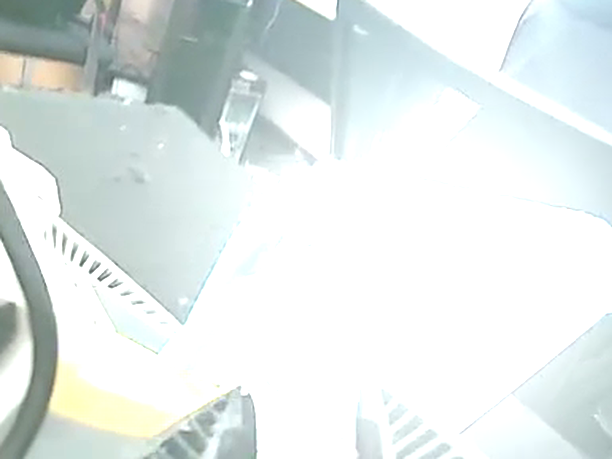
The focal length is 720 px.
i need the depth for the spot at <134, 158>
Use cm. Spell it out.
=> sixty centimetres
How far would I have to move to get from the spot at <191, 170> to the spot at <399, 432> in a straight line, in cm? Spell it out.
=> fifty-three centimetres
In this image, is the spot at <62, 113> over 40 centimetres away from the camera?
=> yep
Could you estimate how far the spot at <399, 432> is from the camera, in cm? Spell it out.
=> eleven centimetres
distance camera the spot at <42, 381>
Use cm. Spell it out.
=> twelve centimetres
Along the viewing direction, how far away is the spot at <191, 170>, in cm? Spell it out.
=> sixty-two centimetres
